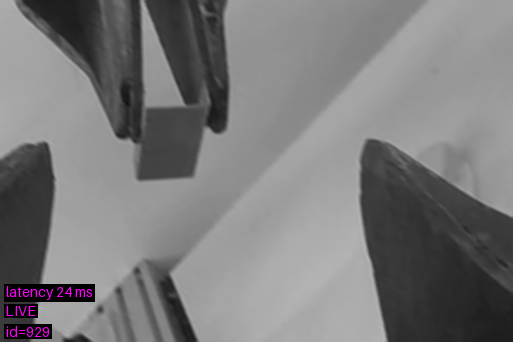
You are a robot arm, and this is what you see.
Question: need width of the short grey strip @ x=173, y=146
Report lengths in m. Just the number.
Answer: 0.013

